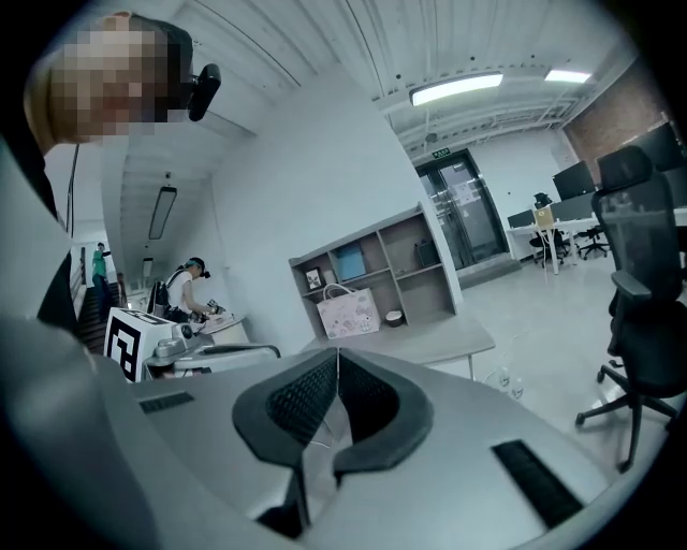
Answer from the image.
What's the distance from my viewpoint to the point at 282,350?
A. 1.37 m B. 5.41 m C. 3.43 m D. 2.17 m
A
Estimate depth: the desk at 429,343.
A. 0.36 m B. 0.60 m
B
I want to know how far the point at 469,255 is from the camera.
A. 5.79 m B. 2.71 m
B
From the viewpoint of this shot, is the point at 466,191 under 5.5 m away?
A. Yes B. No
A
